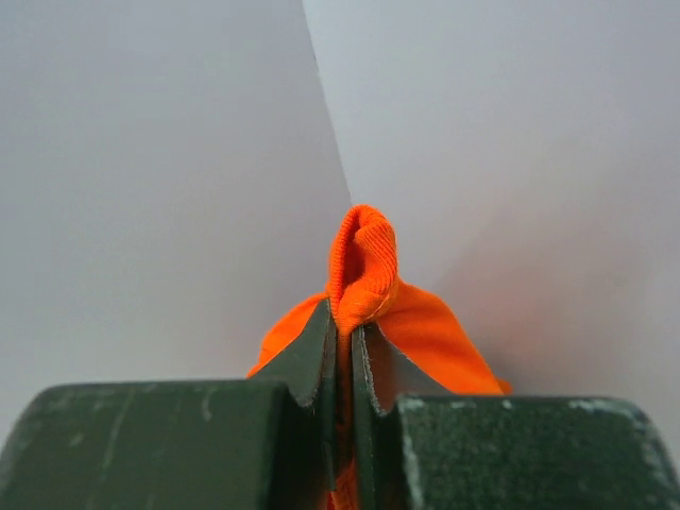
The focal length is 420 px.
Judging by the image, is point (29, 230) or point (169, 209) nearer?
point (29, 230)

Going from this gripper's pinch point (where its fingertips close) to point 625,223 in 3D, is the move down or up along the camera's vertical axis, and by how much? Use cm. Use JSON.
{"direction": "up", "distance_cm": 4.4}

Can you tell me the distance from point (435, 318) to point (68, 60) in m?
0.353

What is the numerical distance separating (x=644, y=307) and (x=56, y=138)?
0.475m

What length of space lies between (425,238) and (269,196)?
0.188 metres

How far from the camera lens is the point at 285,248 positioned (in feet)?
1.764

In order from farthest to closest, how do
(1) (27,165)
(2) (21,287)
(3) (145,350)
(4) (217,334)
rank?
(4) (217,334) → (3) (145,350) → (2) (21,287) → (1) (27,165)

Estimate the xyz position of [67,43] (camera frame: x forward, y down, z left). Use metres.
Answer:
(0.320, -0.169, 0.218)

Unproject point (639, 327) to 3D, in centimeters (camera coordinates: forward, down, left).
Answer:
(30.6, 4.9, -21.5)

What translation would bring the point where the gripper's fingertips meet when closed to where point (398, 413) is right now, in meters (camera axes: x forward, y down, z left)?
(-0.115, -0.005, -0.006)

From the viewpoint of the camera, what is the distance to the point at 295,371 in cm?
8.4

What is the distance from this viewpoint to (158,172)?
0.404m

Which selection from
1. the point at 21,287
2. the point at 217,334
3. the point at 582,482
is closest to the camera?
the point at 582,482

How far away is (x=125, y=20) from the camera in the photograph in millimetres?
336

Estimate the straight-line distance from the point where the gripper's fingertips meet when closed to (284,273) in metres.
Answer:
0.416

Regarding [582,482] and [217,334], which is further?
[217,334]

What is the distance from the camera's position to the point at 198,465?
0.098ft

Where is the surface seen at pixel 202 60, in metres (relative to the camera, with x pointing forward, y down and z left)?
(0.386, -0.188, 0.136)

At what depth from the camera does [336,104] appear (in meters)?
0.508

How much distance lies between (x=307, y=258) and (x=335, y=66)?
242 mm

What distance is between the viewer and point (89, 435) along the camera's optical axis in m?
0.031

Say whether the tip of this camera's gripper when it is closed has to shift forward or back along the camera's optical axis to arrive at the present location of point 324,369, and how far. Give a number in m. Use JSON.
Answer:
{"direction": "back", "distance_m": 0.063}

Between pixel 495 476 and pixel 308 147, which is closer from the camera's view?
pixel 495 476

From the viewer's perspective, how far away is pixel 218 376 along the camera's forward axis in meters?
0.570

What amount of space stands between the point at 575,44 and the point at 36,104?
1.301ft

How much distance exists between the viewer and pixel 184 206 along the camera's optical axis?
43.4 cm

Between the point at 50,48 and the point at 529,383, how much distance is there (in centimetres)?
53.5
